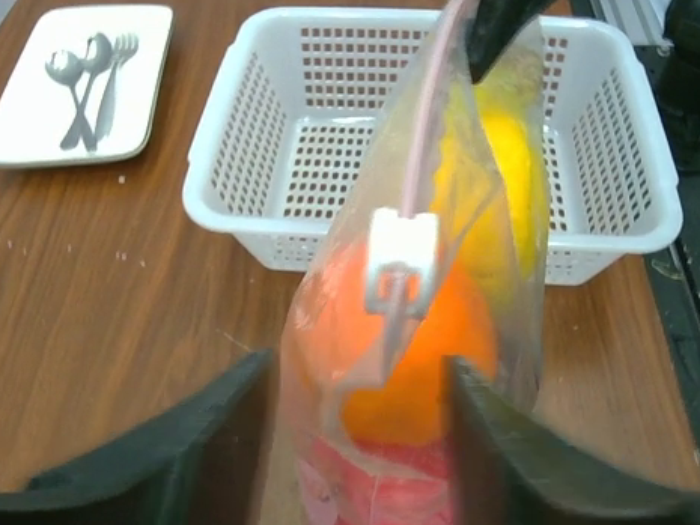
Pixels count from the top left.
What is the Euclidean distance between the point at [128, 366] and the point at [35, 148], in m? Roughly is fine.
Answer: 0.26 m
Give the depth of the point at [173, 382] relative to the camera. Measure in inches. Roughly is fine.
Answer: 18 in
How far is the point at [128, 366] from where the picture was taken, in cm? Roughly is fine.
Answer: 46 cm
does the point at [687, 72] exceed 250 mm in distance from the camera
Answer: Yes
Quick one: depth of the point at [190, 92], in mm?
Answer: 651 mm
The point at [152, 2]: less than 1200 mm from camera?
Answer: Yes
